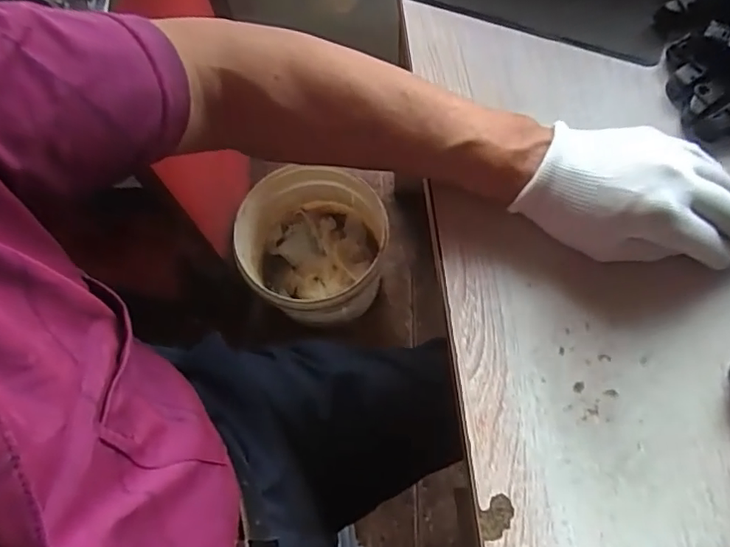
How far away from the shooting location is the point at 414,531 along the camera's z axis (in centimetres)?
103.1

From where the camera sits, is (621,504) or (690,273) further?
(690,273)

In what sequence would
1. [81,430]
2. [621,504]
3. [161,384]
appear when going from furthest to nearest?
[161,384]
[621,504]
[81,430]

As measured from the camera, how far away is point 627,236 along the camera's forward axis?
37.1 cm

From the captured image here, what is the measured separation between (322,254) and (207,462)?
79.4cm

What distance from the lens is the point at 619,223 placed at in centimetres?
36.2

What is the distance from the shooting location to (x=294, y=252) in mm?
1135

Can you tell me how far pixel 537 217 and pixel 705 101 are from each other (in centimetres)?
16.2

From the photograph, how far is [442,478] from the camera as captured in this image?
3.534ft

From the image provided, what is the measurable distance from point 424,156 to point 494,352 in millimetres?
139

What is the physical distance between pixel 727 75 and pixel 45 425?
496mm

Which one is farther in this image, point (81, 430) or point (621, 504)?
point (621, 504)

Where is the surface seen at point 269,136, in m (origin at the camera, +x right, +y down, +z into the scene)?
(-0.062, -0.090, 0.378)

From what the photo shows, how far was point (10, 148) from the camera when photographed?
10.77 inches

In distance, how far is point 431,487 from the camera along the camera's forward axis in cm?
106.2

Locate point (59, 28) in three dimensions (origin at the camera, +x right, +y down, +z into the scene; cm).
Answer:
(-15.4, -12.4, 29.1)

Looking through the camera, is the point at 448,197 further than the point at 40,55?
Yes

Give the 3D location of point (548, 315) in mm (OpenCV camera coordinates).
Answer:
(125, 28, 395)

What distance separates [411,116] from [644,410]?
0.240 meters

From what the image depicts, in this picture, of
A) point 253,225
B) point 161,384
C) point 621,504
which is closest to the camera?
point 621,504

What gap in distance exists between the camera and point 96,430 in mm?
282

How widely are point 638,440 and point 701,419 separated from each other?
44 millimetres

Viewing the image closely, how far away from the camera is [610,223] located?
0.365m
